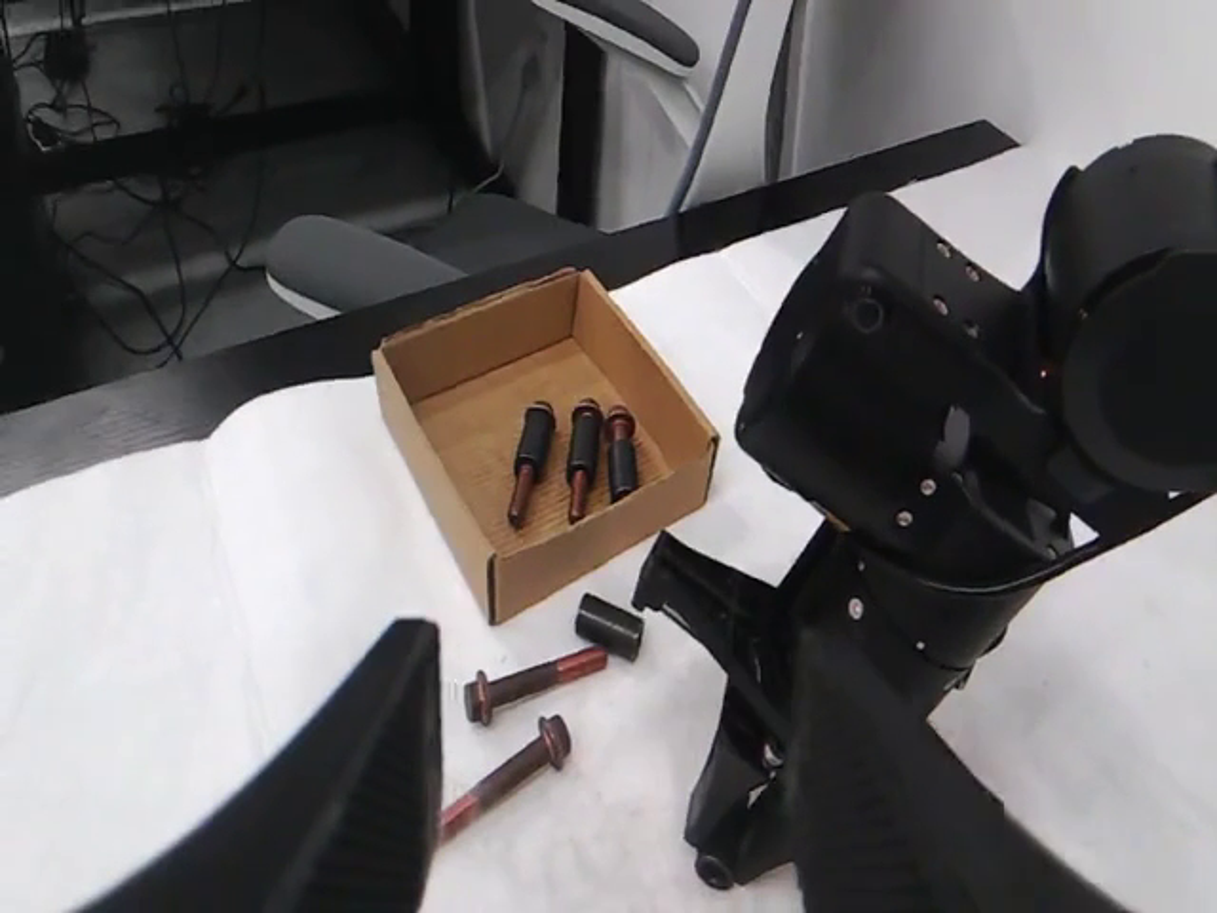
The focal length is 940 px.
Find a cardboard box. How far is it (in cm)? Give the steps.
Pixel: (459, 379)
Edges: (423, 491), (664, 365)
Size in pixels = sqrt((664 - 423)^2 + (491 - 365)^2) = 272 px
Physical size ≈ 14.4 cm
Distance from the camera = focal length * physical size / size in pixels = 940 * 14.4 / 272 = 49.8 cm
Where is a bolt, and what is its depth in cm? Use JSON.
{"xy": [552, 746], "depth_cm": 37.5}
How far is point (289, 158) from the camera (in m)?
2.01
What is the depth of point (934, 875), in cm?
7.5
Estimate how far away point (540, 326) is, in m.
0.56
